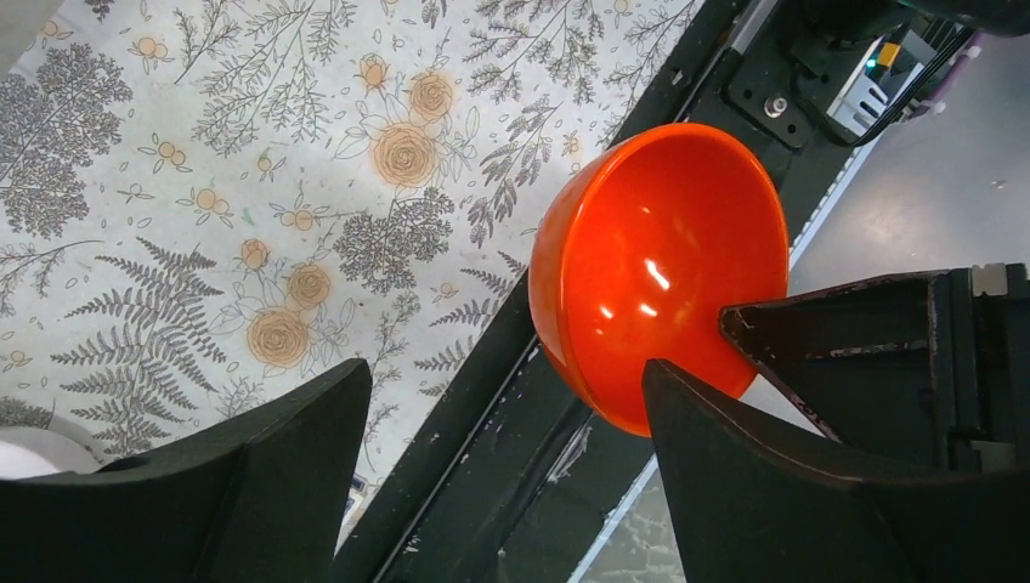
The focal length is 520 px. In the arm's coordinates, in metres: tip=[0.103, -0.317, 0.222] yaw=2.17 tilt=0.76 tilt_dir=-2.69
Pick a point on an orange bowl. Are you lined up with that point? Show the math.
Orange bowl: at (660, 248)
Where the gripper would land if lowered vertically: (471, 286)
Gap right in the picture ≈ 0.075 m
Gap up in the picture ≈ 0.030 m
Picture right, in the arm's axes = (cos(yaw), sin(yaw)) = (cos(2.17), sin(2.17)) = (-0.564, 0.826)
Picture up, in the arm's axes = (-sin(yaw), cos(yaw)) = (-0.826, -0.564)
Move = gap right × picture right + gap up × picture up = 0.075 × (-0.564, 0.826) + 0.030 × (-0.826, -0.564) = (-0.067, 0.045) m
New position = tip + move = (0.103, -0.317) + (-0.067, 0.045) = (0.036, -0.272) m
Length of the move = √((-0.067)² + 0.045²) = 0.081 m
Lined up (within 0.02 m)? 0.081 ≥ 0.02, so no
